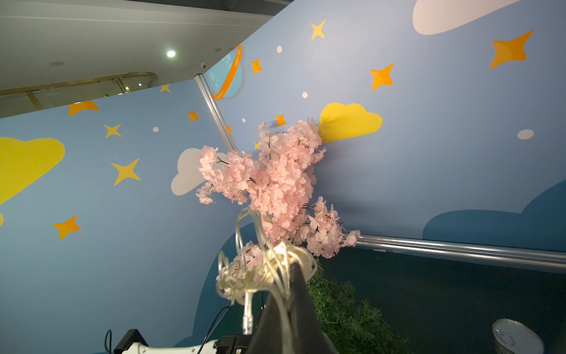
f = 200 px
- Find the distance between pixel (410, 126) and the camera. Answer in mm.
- 592 millimetres
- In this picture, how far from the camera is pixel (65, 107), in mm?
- 647 millimetres
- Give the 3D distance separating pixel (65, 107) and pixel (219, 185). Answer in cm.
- 59 centimetres
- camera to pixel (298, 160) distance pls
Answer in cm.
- 60 centimetres
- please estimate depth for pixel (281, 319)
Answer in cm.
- 7 centimetres
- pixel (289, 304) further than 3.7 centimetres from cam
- yes
